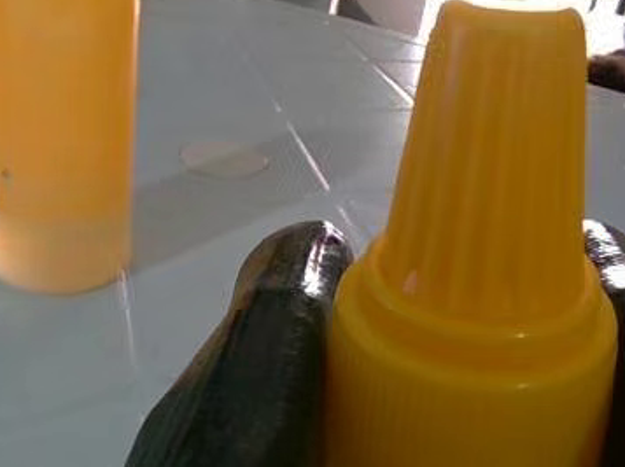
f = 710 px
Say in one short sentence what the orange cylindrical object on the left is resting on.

It is resting on a grey tiled surface.

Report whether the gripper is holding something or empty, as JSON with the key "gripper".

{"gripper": "holding something"}

Say which is nearer to the lens: the surface at (9,42) or the surface at (568,301).

the surface at (568,301)

please estimate depth for the yellow cone cap at (470,348)
(in cm)

6.1 cm

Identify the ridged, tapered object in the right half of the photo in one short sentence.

It is a yellow plastic cap, like the top of a squeeze bottle.

